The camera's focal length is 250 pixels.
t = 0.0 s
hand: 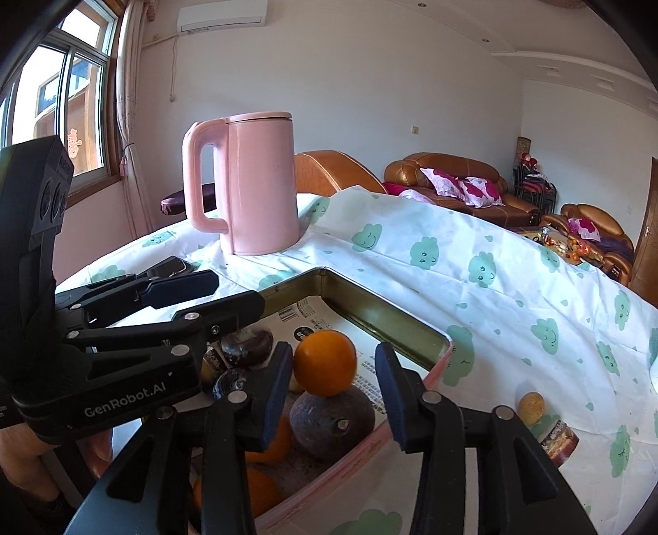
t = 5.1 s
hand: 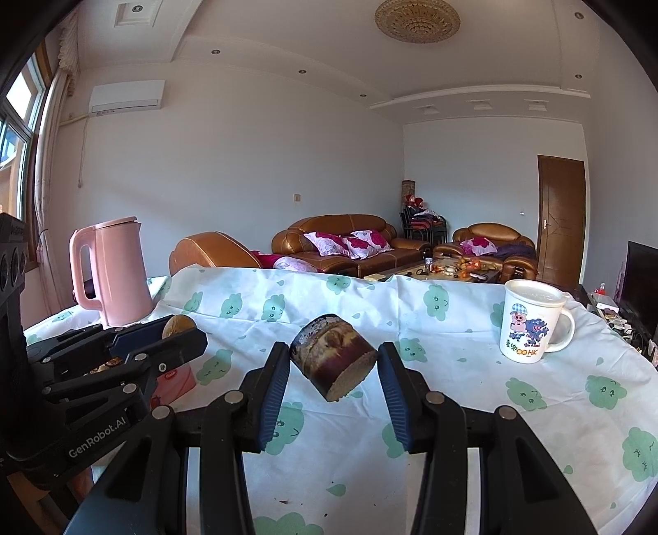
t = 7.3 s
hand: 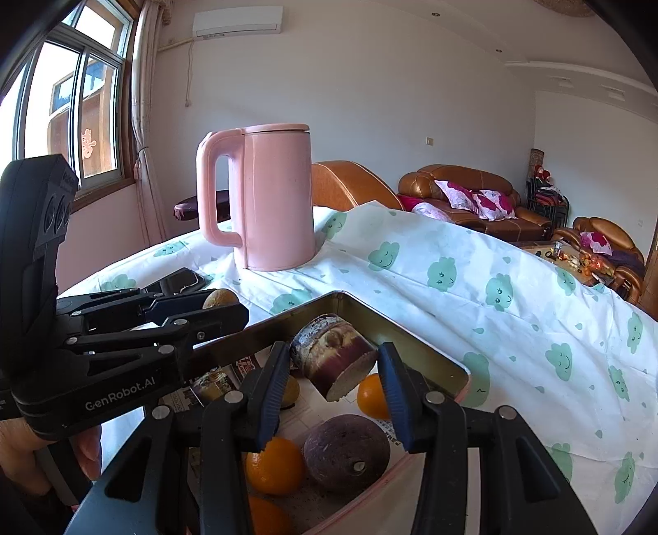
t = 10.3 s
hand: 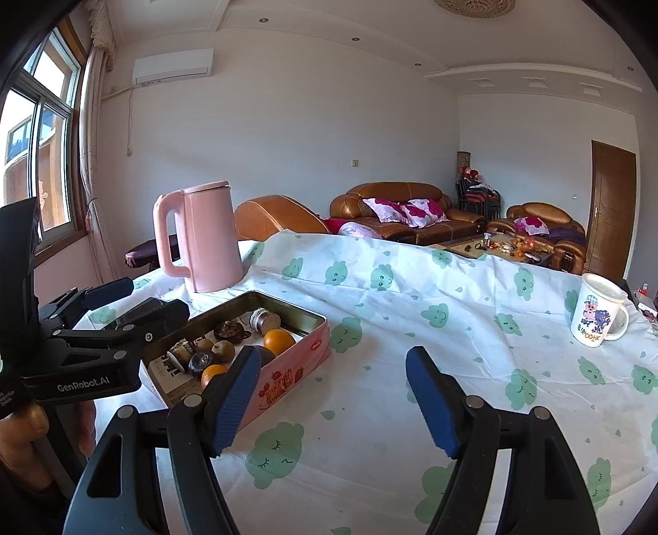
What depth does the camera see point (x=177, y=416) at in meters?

roughly 0.062 m

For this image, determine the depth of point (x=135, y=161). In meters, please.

roughly 1.553 m

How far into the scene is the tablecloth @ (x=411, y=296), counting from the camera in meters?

roughly 0.426 m

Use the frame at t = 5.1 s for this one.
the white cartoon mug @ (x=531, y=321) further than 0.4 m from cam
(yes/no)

no

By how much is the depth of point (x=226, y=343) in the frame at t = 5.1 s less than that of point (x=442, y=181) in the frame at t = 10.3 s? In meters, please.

3.431 m

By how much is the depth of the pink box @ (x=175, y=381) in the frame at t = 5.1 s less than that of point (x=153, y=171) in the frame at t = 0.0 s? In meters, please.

1.406 m

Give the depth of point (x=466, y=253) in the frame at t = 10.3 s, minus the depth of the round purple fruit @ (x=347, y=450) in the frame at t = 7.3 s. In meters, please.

1.536 m

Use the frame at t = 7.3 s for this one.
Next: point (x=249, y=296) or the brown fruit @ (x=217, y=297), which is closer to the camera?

the brown fruit @ (x=217, y=297)

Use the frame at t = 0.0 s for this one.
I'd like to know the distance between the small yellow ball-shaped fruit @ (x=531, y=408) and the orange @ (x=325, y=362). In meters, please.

roughly 0.173 m

